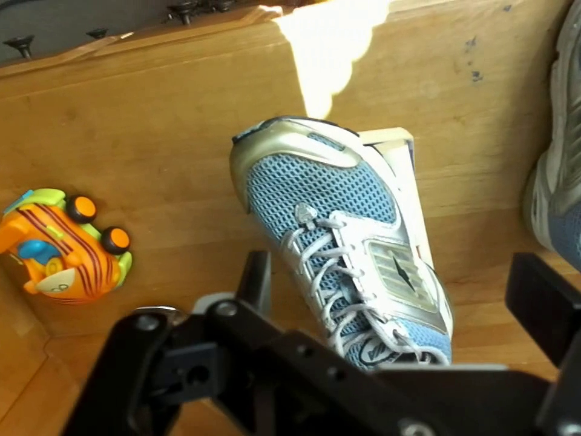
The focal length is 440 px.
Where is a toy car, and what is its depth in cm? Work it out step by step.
Pixel: (71, 242)
Opposite edges: (12, 203), (109, 291)
Apparent size = √((109 − 12)² + (291 − 203)²) = 131 px
True size ≈ 11.7 cm
Distance from the camera = focal length × true size ÷ apparent size = 440 × 11.7 ÷ 131 = 39.3 cm
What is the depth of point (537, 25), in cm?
32.4
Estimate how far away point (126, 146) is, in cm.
40.1
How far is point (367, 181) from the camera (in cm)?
30.5
